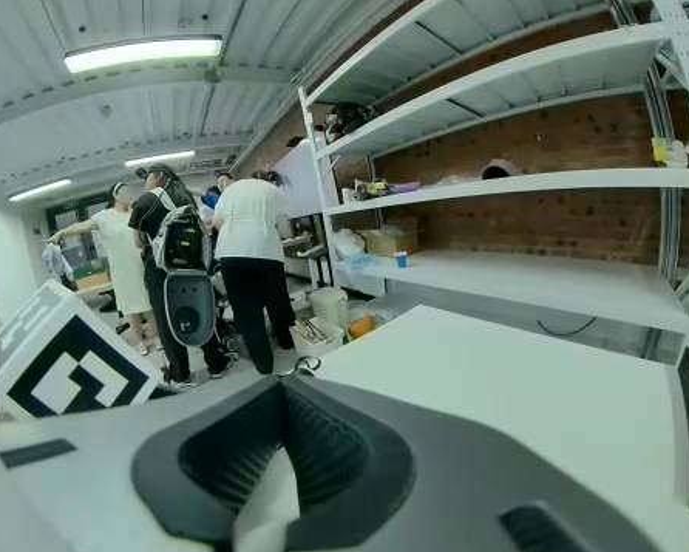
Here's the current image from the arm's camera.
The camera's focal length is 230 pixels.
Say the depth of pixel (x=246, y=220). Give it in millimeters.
About 1274 millimeters.
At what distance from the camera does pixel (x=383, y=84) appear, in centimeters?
About 140.3 centimeters.
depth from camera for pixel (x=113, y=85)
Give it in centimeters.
About 110.6 centimeters.
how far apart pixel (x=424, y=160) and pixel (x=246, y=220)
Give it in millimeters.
About 1345 millimeters.
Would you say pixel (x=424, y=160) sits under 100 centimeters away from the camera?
No.
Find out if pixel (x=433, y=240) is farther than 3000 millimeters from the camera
No.
